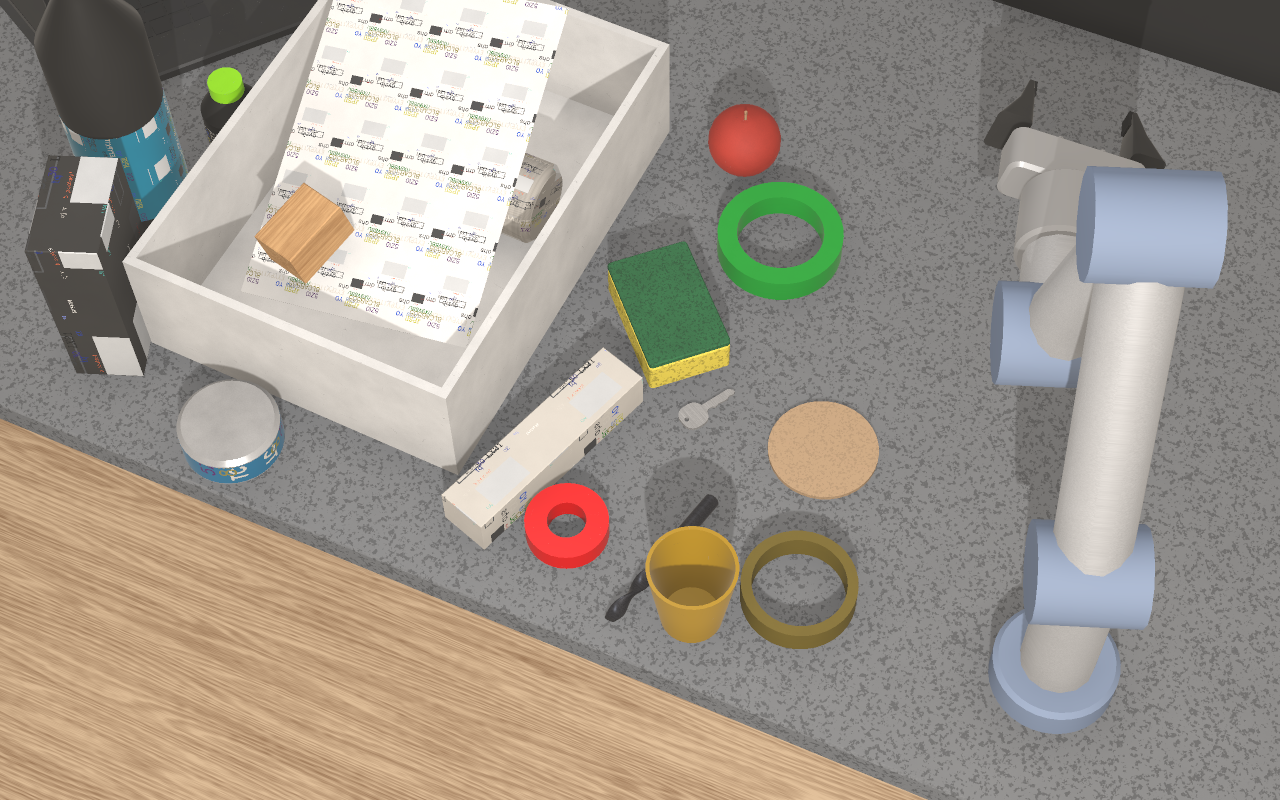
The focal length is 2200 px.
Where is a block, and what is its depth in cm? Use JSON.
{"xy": [304, 233], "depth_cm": 179.2}
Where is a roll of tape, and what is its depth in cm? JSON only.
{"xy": [804, 547], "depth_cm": 176.4}
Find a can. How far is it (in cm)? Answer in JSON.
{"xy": [230, 431], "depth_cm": 180.0}
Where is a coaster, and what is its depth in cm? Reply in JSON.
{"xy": [823, 450], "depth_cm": 182.1}
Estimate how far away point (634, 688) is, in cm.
255.0
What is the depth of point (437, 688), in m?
2.552
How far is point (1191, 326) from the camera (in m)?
1.886
